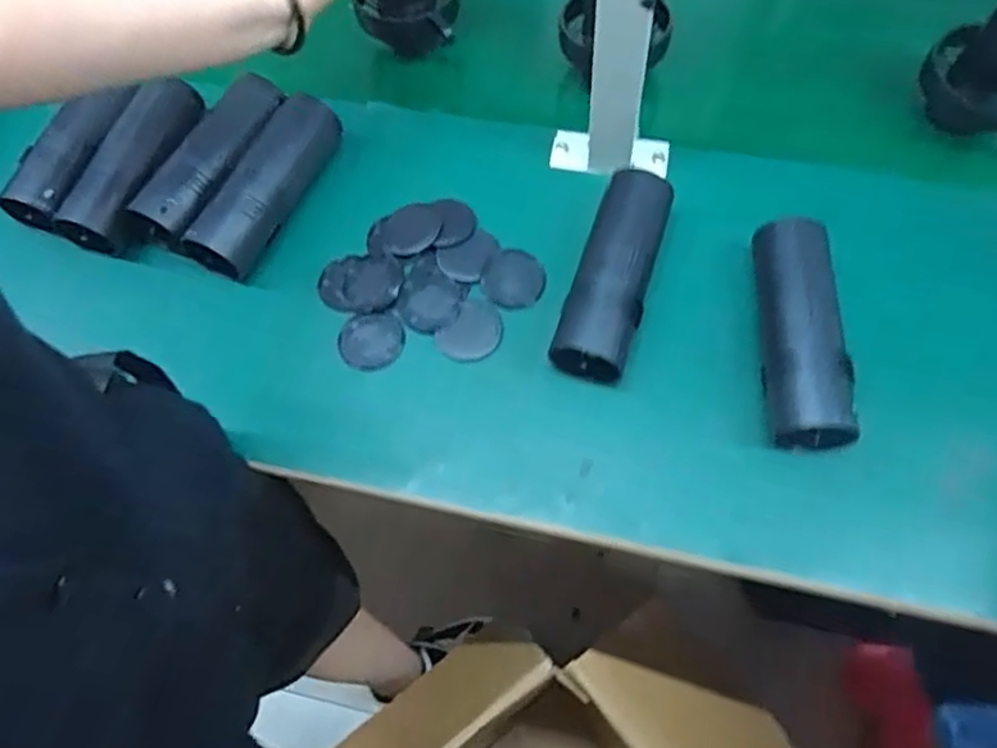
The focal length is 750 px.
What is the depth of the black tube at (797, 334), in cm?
53.8
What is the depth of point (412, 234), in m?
0.62
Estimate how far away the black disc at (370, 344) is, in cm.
57.9
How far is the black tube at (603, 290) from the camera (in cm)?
56.7
